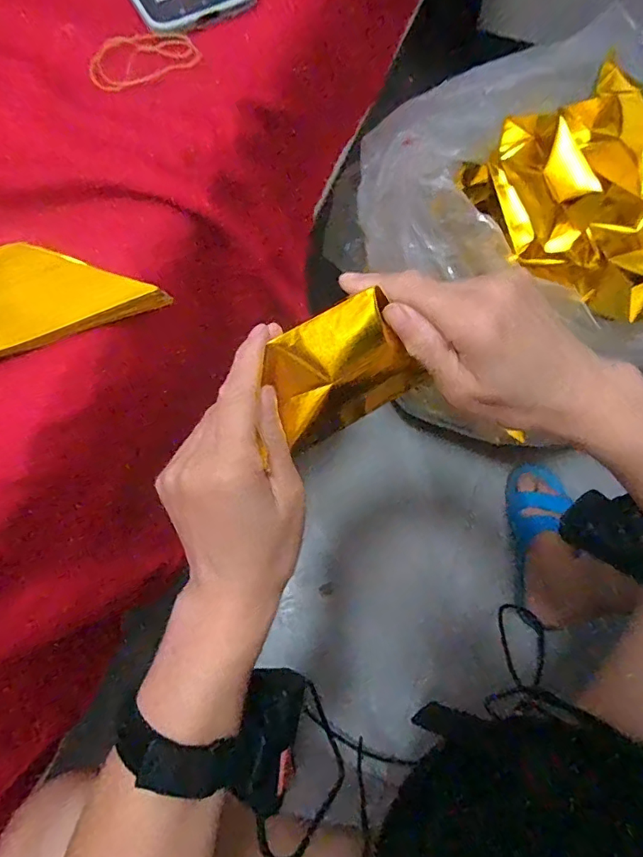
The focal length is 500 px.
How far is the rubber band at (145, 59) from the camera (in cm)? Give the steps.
Edge pixels: (89, 78), (197, 48)
Actual size ≈ 6.6 cm
Size in pixels = √((197 − 89)² + (78 − 48)²) = 112 px
Distance = focal length × actual size / size in pixels = 500 × 6.6 / 112 = 29.5 cm
